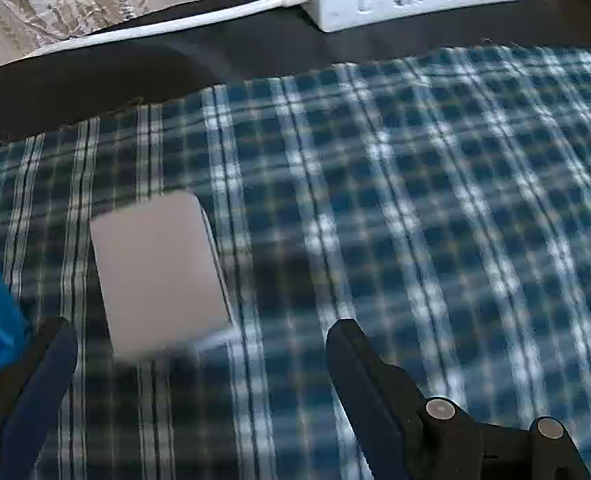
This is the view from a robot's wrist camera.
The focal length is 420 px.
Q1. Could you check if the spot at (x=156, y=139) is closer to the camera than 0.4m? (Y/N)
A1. Y.

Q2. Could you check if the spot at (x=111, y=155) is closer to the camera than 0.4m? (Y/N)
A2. Y.

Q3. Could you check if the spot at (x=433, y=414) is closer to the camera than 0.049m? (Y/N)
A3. N.

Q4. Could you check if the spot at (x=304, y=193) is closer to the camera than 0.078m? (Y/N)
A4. N.

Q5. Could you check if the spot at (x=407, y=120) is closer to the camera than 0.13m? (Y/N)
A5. N.

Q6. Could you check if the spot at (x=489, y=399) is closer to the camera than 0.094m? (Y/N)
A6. N.

